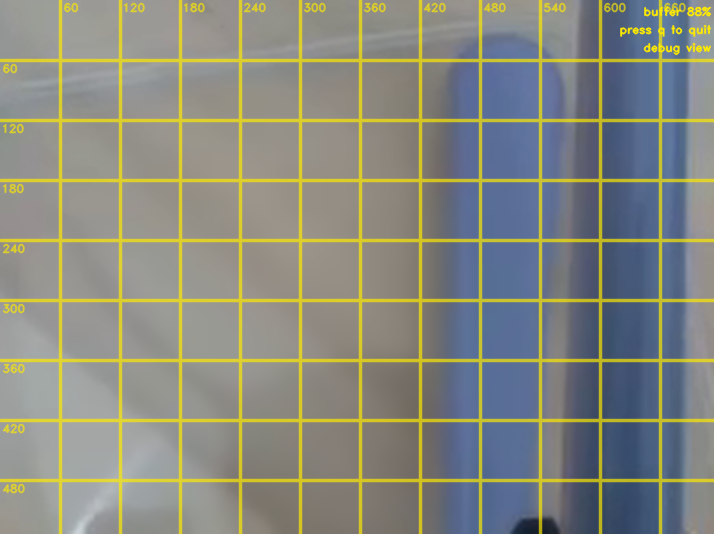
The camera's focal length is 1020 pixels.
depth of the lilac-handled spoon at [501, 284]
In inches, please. 6.5 in
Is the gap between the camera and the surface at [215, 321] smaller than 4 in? Nope
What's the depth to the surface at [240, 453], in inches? 6.5 in
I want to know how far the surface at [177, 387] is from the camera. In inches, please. 6.6 in
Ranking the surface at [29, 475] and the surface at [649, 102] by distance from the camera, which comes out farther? The surface at [29, 475]
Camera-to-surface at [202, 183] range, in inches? 6.9 in
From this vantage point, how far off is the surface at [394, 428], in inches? 6.5 in
